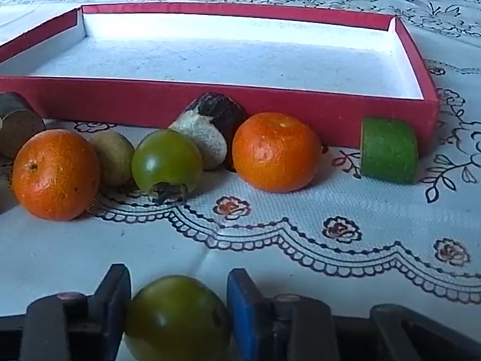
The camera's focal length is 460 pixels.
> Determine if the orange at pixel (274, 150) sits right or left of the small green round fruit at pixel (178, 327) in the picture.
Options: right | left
right
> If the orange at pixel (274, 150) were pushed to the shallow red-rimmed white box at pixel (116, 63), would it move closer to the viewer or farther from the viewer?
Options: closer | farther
farther
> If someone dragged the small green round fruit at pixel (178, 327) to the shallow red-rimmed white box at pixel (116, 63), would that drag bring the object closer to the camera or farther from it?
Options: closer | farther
farther
